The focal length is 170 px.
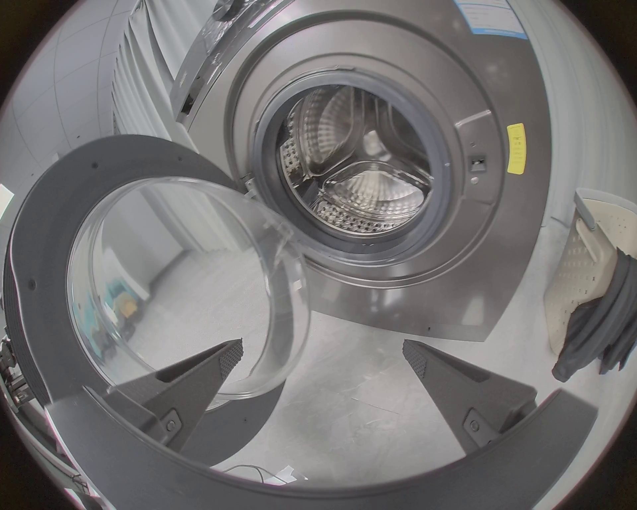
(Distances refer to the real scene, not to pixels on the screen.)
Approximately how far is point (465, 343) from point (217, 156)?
76.3 cm

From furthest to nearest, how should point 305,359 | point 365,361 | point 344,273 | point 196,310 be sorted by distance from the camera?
point 196,310 → point 305,359 → point 365,361 → point 344,273

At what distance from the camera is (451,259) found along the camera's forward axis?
0.225 m

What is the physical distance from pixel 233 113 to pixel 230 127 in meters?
0.027

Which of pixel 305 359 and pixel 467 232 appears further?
pixel 305 359

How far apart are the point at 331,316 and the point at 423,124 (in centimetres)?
62.3

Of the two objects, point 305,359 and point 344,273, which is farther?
point 305,359

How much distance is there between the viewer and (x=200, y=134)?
0.918 ft

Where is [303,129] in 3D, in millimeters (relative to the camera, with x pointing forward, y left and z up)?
(495, 51, 412)

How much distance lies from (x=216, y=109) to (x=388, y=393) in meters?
0.729

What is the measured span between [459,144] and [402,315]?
37.0 centimetres

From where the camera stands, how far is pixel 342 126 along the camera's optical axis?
16.32 inches

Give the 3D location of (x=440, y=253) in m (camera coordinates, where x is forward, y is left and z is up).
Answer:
(0.230, -0.184, 0.002)

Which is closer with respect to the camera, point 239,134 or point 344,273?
point 239,134

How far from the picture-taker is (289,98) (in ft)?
0.572

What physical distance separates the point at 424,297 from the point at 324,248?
22.8 cm

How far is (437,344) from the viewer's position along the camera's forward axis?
0.392 metres

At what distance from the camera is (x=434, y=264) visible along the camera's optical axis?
248 millimetres

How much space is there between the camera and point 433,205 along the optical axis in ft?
0.635

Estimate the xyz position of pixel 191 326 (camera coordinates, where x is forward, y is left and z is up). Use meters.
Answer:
(0.880, 0.797, -0.450)

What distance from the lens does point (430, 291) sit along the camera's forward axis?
28.8 centimetres

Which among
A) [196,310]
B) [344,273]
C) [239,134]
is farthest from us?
[196,310]

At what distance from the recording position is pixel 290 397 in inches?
17.49
